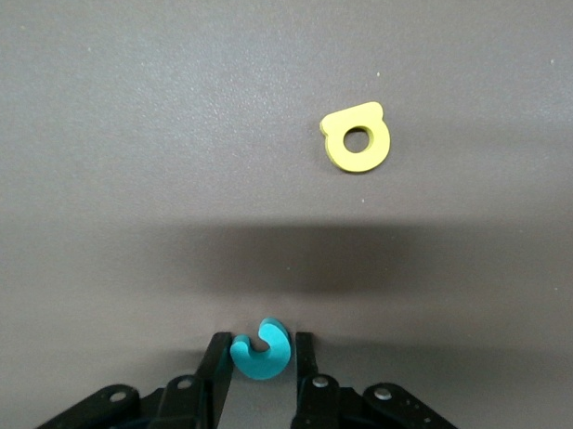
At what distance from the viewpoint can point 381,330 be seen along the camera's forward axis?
0.510 feet

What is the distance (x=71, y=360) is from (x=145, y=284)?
4.8 centimetres

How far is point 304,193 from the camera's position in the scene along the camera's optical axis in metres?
0.149

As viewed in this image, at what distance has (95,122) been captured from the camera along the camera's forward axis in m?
0.145

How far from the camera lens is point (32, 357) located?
15.4 centimetres

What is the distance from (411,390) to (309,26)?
0.161 meters

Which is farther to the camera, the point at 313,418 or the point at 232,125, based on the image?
the point at 232,125

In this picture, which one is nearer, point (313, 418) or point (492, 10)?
point (313, 418)

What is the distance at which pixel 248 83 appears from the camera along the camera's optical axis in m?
0.144

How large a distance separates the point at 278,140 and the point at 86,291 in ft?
0.338

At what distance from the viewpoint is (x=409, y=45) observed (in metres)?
0.143

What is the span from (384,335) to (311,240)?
53 millimetres

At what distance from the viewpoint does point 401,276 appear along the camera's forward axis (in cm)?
15.3

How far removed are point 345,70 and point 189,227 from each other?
3.53 inches

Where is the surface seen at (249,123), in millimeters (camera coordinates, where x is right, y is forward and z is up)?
(-15, 146, 37)

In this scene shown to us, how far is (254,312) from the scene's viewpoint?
15.4 centimetres

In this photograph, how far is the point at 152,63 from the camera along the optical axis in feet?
0.468

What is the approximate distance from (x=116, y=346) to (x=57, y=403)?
3.8cm

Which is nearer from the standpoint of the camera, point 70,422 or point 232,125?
point 70,422

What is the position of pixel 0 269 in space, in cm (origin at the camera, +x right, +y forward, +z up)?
(-12.1, 15.0, -2.3)

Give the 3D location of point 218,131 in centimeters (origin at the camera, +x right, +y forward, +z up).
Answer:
(-2.7, 14.6, 3.4)
